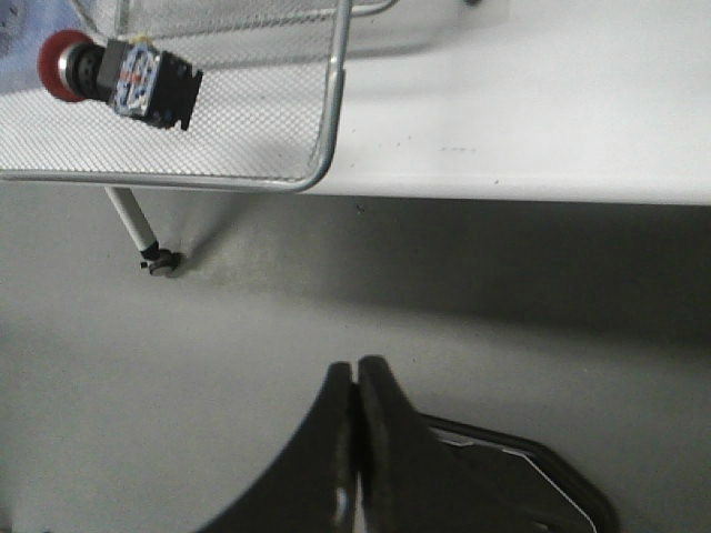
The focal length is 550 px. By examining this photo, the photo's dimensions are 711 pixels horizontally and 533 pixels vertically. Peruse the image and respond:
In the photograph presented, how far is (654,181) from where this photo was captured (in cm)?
27.3

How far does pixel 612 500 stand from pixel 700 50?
85.5 centimetres

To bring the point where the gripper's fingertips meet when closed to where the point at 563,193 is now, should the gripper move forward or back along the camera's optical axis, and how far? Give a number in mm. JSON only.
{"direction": "forward", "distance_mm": 175}

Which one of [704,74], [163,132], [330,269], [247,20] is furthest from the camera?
[330,269]

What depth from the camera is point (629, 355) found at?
939 millimetres

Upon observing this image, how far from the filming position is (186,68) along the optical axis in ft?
0.869

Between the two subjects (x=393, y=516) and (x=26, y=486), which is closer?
(x=393, y=516)

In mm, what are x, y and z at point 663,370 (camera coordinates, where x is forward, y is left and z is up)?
(910, -514, -192)

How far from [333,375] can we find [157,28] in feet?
1.368

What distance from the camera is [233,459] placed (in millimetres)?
1247

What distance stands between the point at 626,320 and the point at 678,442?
205 millimetres

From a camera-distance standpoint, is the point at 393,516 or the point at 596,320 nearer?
the point at 393,516

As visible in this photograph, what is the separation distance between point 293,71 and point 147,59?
0.444ft

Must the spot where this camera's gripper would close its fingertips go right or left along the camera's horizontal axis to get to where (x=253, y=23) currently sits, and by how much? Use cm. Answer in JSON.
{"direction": "left", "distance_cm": 6.3}

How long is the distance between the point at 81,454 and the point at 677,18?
157.0 centimetres

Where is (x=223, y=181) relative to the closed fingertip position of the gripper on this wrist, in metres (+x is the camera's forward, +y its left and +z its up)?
(0.140, 0.063, 0.066)

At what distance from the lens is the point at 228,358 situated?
1.291 m

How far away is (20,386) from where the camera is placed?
1550 millimetres

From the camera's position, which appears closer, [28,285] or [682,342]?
[682,342]

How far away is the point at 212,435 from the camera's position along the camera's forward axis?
1.277 meters

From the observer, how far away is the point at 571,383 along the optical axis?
3.184ft

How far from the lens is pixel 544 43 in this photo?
1.005ft

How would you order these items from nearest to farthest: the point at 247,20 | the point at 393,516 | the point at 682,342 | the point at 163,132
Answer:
the point at 393,516 < the point at 247,20 < the point at 163,132 < the point at 682,342

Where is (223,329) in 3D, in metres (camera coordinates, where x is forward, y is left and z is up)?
(1.308, 0.306, -0.180)

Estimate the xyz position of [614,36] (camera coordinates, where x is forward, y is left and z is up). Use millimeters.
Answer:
(292, -139, 115)

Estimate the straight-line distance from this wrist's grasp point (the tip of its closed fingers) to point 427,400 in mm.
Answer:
1008

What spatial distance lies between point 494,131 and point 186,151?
0.221 meters
